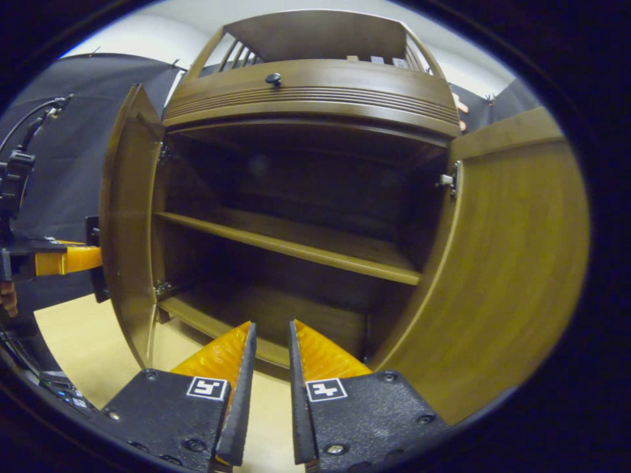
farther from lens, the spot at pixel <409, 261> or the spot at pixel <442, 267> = spot at pixel <409, 261>
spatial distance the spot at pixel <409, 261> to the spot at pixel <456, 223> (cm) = 18
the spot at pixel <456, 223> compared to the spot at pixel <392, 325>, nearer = spot at pixel <456, 223>
